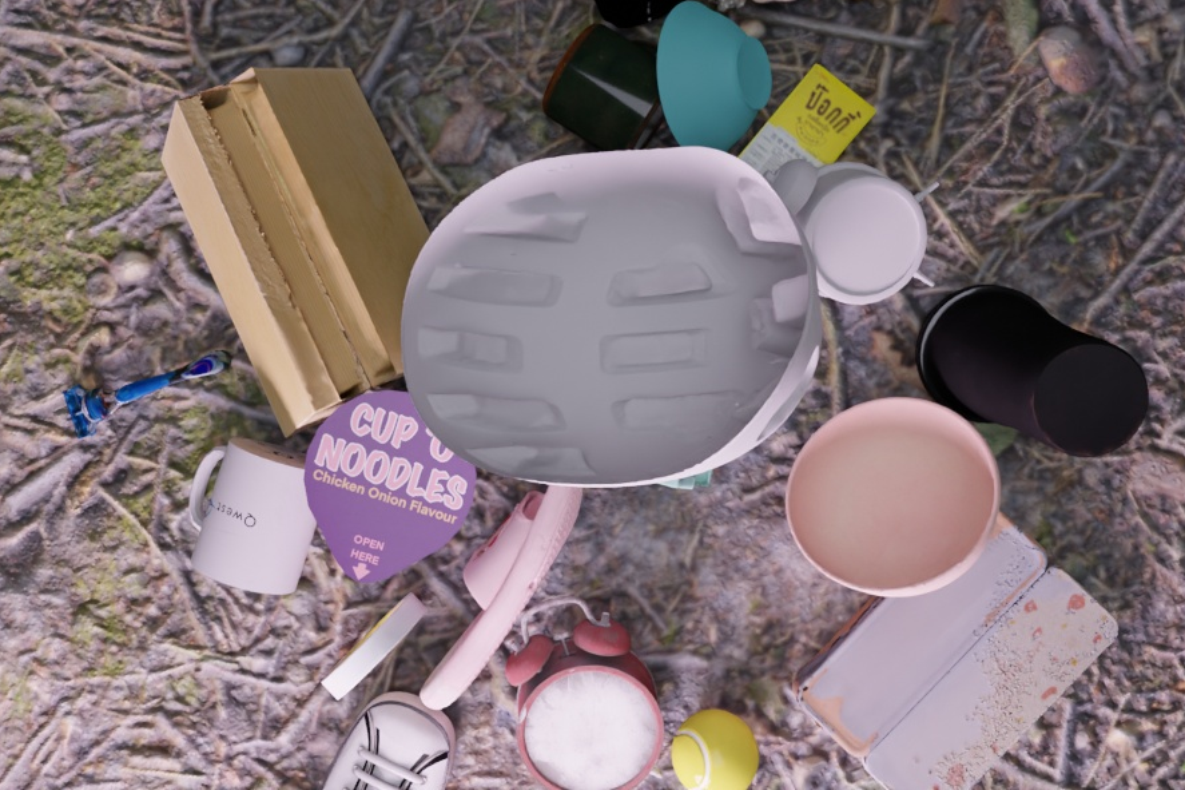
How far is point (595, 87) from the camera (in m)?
0.90
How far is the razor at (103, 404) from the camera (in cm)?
98.6
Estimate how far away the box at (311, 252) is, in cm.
92.8
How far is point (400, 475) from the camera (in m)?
0.86
